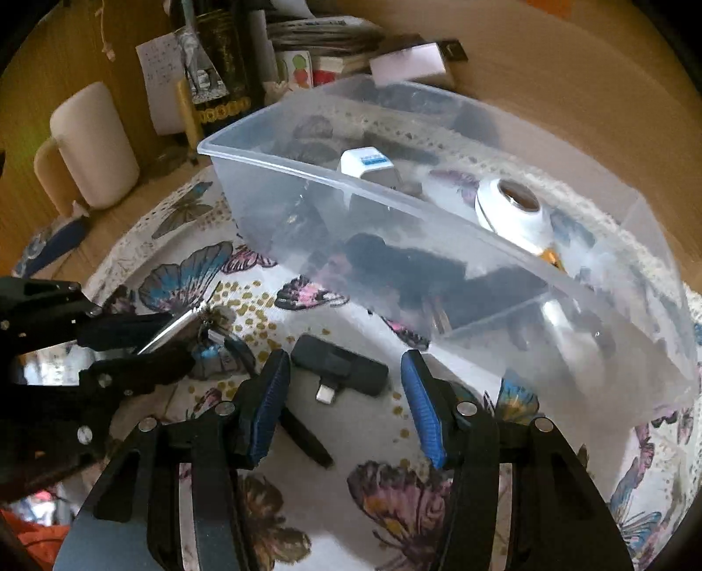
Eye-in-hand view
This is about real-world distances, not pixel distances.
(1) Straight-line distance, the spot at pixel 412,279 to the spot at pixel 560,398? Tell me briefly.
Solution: approx 10.5 cm
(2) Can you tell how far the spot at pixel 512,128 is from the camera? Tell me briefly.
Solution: That's 14.5 cm.
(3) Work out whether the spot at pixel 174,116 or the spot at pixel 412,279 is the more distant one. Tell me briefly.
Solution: The farther one is the spot at pixel 174,116.
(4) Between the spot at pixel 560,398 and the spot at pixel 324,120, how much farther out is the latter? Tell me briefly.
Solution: About 6.9 cm.
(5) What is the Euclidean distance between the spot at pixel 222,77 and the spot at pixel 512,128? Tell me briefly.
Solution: Around 24.2 cm, point to point.
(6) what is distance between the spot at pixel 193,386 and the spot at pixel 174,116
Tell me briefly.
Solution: Best guess: 34.7 cm.
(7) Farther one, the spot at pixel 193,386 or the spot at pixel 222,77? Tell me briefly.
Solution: The spot at pixel 222,77 lies farther out.
